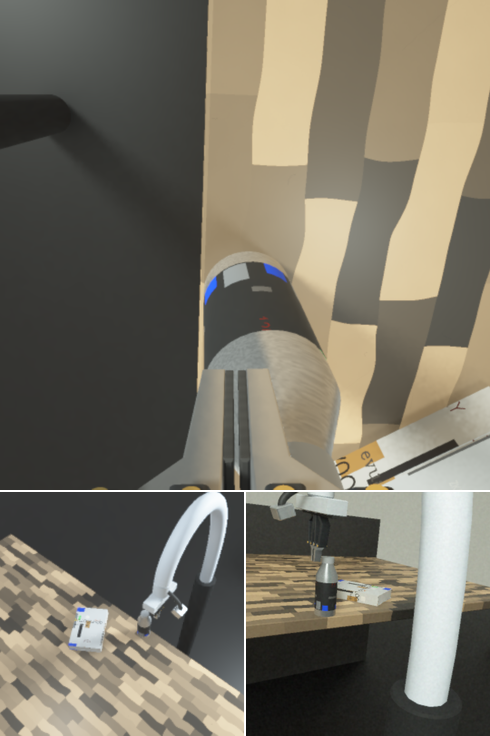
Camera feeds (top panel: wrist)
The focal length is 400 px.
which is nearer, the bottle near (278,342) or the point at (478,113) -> the bottle near (278,342)
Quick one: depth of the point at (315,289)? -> about 24.1 centimeters
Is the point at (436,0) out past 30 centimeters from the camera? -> no
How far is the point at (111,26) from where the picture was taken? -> about 88.7 centimeters
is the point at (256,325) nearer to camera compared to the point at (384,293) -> yes
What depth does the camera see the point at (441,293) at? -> about 25.1 centimeters
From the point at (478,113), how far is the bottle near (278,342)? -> about 16.6 centimeters
